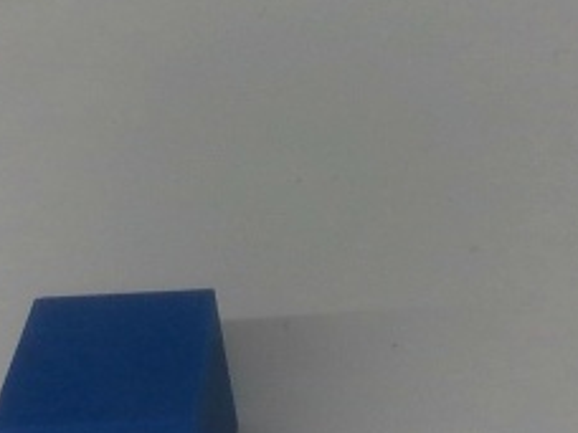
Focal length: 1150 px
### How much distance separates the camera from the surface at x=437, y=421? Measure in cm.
32 centimetres

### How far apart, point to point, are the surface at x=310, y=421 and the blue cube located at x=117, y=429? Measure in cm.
8 centimetres

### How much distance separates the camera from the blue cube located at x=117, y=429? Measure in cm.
25 centimetres

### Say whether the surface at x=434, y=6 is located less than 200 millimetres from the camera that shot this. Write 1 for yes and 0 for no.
0

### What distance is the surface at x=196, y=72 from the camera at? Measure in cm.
52 centimetres

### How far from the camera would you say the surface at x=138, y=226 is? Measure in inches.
16 inches

